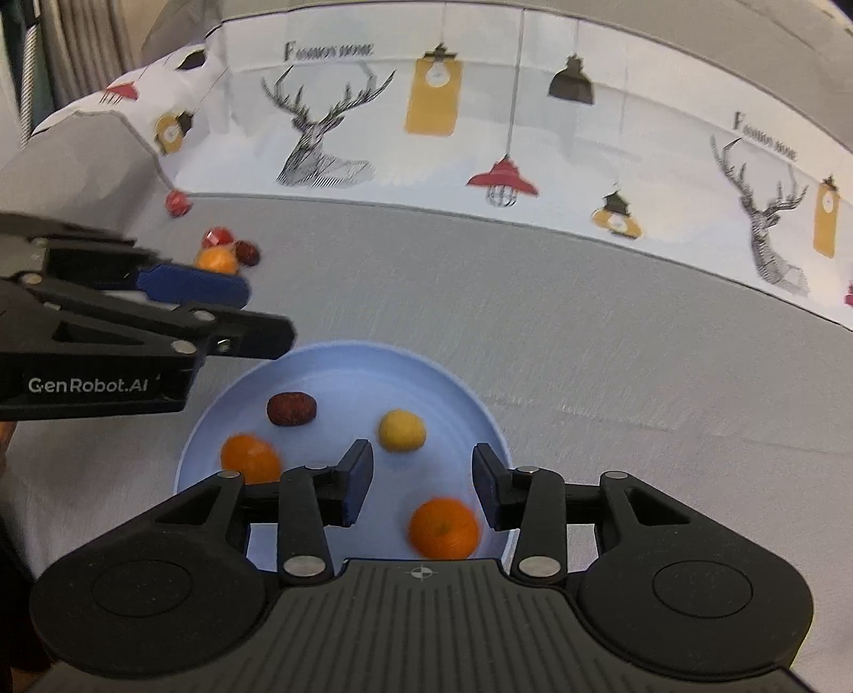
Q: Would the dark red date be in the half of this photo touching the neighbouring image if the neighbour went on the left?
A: yes
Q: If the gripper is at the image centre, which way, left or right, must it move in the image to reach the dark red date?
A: left
